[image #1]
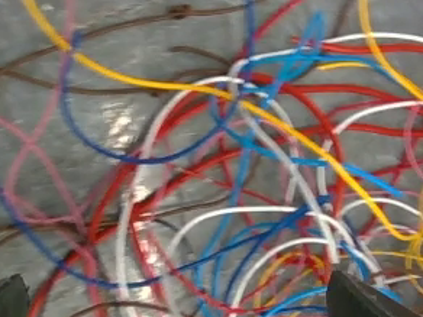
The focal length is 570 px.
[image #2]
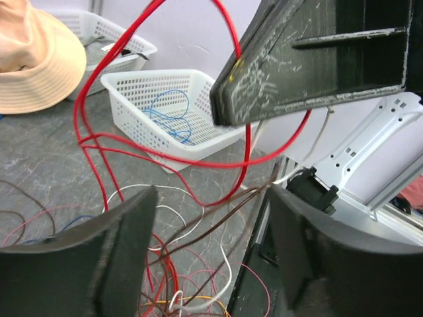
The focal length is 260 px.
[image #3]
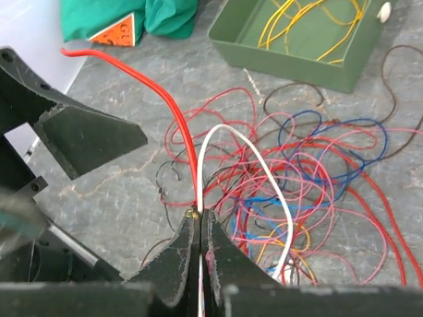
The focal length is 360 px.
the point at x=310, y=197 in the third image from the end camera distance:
25.1 centimeters
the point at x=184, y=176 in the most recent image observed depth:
49.3 centimeters
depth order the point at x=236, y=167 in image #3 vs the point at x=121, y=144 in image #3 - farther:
the point at x=236, y=167 in image #3
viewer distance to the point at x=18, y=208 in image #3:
14.2 centimeters
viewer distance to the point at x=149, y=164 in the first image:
23.0 centimeters
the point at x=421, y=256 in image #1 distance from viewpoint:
29.4 centimeters
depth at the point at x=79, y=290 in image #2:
6.4 centimeters
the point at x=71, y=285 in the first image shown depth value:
22.5 centimeters
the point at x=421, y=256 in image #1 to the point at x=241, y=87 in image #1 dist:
13.5 centimeters
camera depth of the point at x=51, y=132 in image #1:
21.5 centimeters
